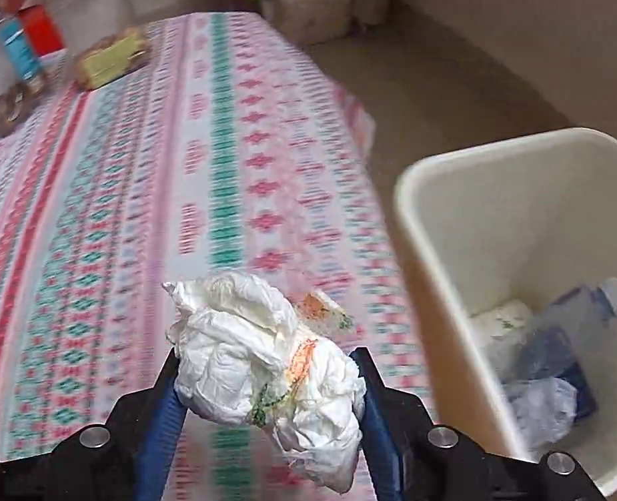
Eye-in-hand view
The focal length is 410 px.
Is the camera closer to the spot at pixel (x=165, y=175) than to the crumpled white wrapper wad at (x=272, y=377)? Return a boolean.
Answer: False
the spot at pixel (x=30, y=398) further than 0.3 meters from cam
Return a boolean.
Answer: False
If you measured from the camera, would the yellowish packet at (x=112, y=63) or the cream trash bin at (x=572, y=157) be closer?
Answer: cream trash bin
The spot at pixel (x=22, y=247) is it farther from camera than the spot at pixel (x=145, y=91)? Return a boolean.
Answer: False
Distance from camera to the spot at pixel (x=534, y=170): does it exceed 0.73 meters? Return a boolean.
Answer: False
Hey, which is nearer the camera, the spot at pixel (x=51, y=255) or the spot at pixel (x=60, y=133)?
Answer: spot at pixel (x=51, y=255)
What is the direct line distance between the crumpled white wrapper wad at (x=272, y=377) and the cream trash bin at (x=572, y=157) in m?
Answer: 0.325
